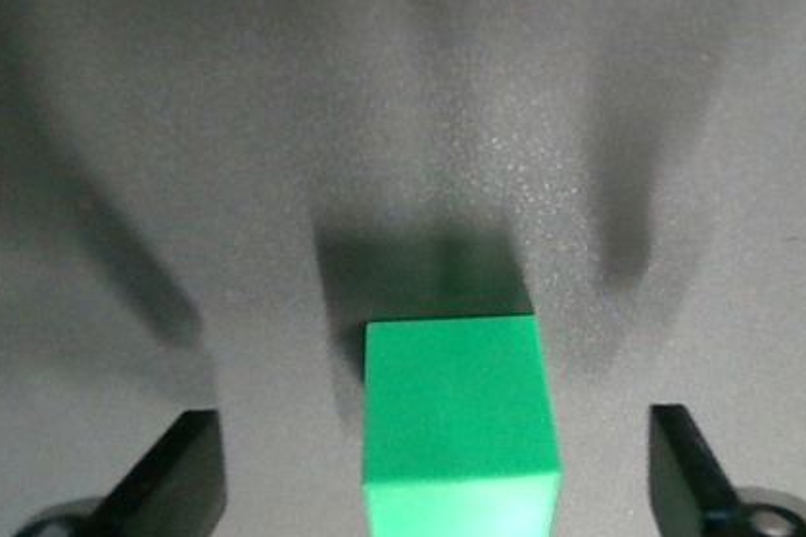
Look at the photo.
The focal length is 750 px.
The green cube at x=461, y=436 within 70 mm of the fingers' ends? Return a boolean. True
